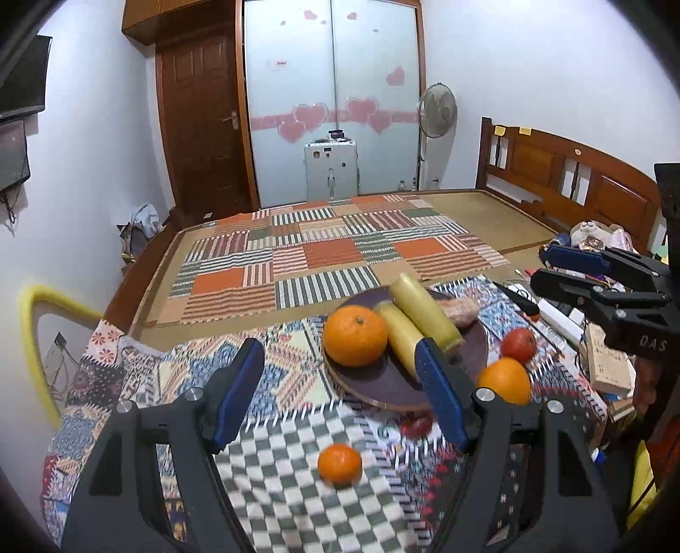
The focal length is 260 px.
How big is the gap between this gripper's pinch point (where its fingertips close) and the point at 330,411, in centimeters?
15.0

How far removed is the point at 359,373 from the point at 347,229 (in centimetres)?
81.6

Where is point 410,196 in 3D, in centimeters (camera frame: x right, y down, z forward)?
(38.7, -43.1, 137.4)

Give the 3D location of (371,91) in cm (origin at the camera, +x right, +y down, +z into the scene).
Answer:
(24.6, -148.4, 174.1)

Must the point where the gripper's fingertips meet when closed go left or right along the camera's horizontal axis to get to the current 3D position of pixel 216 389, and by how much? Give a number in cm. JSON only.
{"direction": "left", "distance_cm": 4.3}

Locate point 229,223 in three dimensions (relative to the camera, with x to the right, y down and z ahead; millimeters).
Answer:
(-536, -245, 1164)

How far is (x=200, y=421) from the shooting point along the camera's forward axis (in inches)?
2.45

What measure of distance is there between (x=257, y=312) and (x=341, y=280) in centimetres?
25.1

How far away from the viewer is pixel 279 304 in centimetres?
67.0

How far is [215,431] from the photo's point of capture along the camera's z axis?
0.062 meters

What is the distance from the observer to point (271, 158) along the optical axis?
187.2 centimetres

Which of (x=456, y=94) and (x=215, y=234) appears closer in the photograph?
(x=215, y=234)

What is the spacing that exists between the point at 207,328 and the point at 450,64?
2.262 meters

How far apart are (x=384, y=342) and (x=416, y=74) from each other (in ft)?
7.854

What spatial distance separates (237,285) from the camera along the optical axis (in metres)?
0.746

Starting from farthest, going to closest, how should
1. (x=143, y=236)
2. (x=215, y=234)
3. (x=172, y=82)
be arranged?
1. (x=172, y=82)
2. (x=143, y=236)
3. (x=215, y=234)

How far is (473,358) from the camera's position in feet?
0.831

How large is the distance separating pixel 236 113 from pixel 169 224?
165.5 centimetres

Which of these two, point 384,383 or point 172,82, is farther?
point 172,82

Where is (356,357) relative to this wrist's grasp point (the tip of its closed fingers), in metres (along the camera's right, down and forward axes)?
(0.015, 0.046, 0.116)

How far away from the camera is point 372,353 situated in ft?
0.821

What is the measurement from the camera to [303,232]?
1.018 m

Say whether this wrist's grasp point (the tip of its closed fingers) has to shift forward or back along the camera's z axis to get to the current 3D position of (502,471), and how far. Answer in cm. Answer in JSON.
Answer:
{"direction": "back", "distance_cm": 9.1}

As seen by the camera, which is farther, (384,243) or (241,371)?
(384,243)

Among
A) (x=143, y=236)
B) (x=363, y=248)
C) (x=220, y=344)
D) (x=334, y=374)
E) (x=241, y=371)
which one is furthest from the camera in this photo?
(x=143, y=236)

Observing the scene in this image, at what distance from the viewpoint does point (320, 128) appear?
183.3 centimetres

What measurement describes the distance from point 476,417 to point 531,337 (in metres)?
0.250
